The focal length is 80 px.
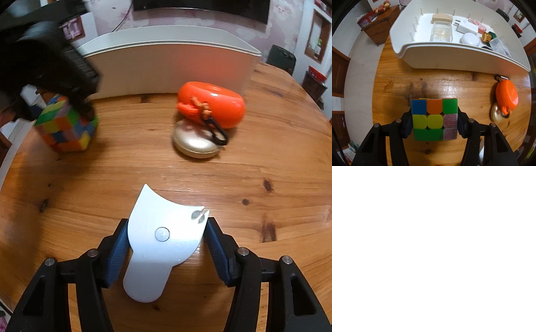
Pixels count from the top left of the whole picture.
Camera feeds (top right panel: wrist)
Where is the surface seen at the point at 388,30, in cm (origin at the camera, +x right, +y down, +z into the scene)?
(-58.5, -69.9, 68.8)

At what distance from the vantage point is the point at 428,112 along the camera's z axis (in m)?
0.09

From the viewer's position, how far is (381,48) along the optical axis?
90.8cm

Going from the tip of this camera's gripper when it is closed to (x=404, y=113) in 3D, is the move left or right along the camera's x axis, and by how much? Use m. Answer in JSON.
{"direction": "left", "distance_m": 0.036}

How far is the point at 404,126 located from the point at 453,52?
0.327 ft

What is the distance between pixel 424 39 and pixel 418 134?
0.19 metres

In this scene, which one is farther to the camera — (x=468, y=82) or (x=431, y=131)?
(x=468, y=82)

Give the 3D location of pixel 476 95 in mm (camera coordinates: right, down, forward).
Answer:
(90, 22, 147)

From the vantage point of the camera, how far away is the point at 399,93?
146 mm

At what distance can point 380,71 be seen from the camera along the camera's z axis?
154 millimetres

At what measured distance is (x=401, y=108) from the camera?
0.14 m

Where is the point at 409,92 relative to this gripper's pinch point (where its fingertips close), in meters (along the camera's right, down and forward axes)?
(-0.048, -0.021, 0.016)

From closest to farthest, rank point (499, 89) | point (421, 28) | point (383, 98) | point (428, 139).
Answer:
1. point (428, 139)
2. point (499, 89)
3. point (383, 98)
4. point (421, 28)

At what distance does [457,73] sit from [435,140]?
5.01 inches

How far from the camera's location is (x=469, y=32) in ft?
0.53

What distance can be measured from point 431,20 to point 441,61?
180 millimetres

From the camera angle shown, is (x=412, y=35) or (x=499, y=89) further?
(x=412, y=35)

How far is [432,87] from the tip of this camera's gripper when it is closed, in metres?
0.04

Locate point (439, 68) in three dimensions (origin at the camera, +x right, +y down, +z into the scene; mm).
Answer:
(11, -33, 156)

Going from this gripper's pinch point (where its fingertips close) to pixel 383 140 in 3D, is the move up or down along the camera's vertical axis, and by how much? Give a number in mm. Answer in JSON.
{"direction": "down", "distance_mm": 23}

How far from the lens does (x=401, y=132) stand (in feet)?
0.21

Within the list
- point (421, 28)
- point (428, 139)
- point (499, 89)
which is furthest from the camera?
point (421, 28)

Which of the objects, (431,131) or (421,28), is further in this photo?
(421,28)

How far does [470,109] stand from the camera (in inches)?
5.62

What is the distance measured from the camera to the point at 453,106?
3.45 inches

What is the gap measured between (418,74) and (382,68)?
0.309 feet

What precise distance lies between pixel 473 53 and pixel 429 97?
10.6 centimetres
